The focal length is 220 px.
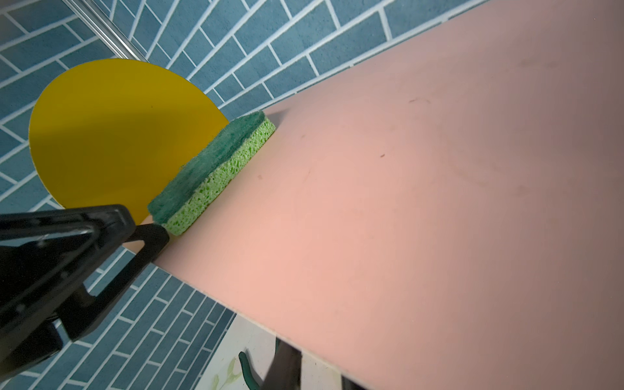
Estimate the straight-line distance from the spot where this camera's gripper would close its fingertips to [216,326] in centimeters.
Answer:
75.0

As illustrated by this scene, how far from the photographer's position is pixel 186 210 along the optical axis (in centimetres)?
14.9

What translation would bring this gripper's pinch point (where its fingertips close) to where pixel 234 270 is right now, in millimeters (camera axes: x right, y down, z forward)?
(-36, -23, 3)

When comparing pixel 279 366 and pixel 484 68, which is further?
pixel 484 68

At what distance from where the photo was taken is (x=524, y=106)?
0.254 ft

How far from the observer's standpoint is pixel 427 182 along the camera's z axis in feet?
0.249

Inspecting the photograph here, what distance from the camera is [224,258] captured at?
0.351 feet

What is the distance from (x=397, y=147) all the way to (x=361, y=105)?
6.0 centimetres

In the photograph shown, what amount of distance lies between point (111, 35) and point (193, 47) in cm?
22.9

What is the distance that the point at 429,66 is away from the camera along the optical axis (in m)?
0.131

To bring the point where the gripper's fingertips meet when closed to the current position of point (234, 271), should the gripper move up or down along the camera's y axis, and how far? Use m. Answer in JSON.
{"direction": "up", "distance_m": 0.022}

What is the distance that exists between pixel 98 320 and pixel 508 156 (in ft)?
0.710

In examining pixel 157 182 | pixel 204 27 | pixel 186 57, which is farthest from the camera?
pixel 186 57

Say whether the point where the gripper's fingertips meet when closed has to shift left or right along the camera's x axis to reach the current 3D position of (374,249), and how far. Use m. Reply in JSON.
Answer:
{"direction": "right", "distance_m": 0.019}

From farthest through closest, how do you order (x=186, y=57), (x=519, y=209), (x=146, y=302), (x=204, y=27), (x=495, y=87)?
(x=146, y=302)
(x=186, y=57)
(x=204, y=27)
(x=495, y=87)
(x=519, y=209)

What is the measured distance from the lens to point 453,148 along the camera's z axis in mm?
80

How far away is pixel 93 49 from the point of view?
495 millimetres

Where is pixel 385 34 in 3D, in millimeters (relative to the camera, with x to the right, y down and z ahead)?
(88, -206, 285)

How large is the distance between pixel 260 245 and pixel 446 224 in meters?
0.073

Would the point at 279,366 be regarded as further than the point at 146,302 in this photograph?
No

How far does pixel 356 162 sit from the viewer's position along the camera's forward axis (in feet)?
0.337

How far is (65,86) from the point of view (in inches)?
8.27

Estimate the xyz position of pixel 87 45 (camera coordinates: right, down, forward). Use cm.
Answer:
(-51.1, -32.9, 48.7)

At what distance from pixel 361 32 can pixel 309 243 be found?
318 mm

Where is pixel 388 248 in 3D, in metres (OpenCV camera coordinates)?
(0.022, 0.013, 0.067)

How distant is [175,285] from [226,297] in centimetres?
65.6

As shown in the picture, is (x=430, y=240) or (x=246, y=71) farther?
(x=246, y=71)
